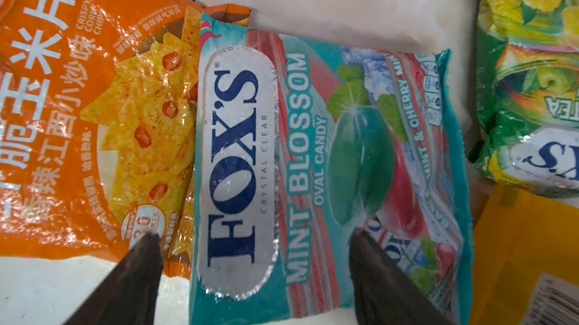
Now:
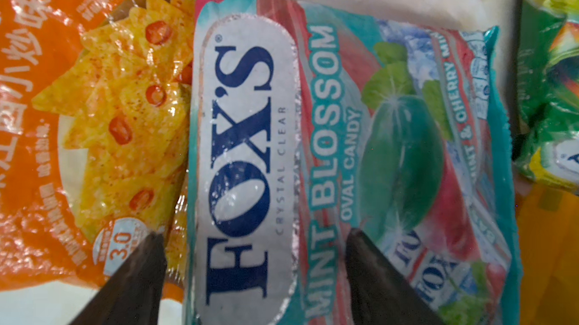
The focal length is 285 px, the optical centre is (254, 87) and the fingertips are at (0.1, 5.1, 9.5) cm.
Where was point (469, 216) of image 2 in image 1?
[421, 204]
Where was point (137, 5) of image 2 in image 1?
[156, 41]
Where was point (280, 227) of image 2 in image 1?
[264, 207]
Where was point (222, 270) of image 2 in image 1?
[219, 239]
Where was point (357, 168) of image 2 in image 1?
[326, 163]
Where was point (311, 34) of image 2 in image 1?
[288, 60]
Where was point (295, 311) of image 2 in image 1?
[278, 276]
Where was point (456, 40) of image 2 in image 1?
[409, 62]
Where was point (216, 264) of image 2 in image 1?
[215, 235]
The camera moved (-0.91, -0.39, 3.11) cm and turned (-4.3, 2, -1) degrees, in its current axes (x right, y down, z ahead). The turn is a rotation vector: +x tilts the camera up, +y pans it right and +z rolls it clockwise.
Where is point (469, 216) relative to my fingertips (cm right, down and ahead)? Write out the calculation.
Same point in image 1: (421, 204)
Lens distortion: small
Without the rotation = (421, 204) rotated by (4.3, -2, 1) degrees = (402, 180)
Disparity in x = 402 - 469 = -67 px
Pixels from centre = 402 - 254 = 148 px
Depth = (focal length × move right - pixels from centre × move ahead) / disparity = (285 × (-0.91) - 148 × 3.11) / (-67) = (-259.35 - 460.28) / (-67) = -719.63 / (-67) = 10.7 cm
Right of the camera ≈ 8.1 cm
Down from the camera ≈ 4.5 cm
From the fingertips = (right, down, depth) - fingertips = (8.1, 4.5, 10.7) - (0.1, 5.1, 9.5) = (8.0, -0.6, 1.2) cm
Between the fingers? no
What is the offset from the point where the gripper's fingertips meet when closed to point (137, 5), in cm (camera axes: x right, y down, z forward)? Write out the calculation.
Same point in image 1: (156, 41)
Lens distortion: small
Without the rotation = (156, 41) rotated by (4.3, -2, 1) degrees = (144, 16)
Disparity in y = 16 - 5 = 11 px
Pixels from centre = 16 - 87 = -71 px
Depth = (focal length × move down - pixels from centre × move ahead) / disparity = (285 × (-0.39) - (-71) × 3.11) / 11 = (-111.15 - (-220.81)) / 11 = 109.66 / 11 = 10.0 cm
Right of the camera ≈ -4.1 cm
Down from the camera ≈ -2.7 cm
From the fingertips = (right, down, depth) - fingertips = (-4.1, -2.7, 10.0) - (0.1, 5.1, 9.5) = (-4.2, -7.8, 0.5) cm
Between the fingers? no
